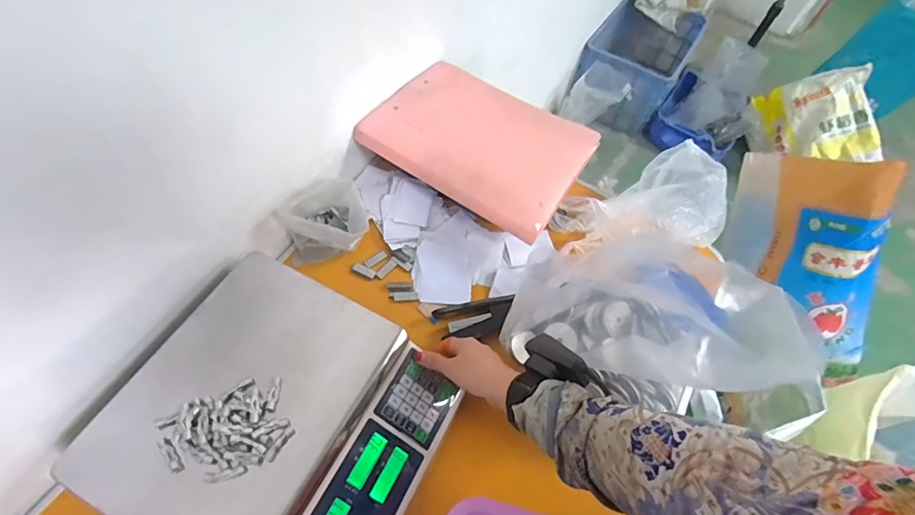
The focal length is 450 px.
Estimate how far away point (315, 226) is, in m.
0.597
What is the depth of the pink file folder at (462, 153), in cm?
71.3
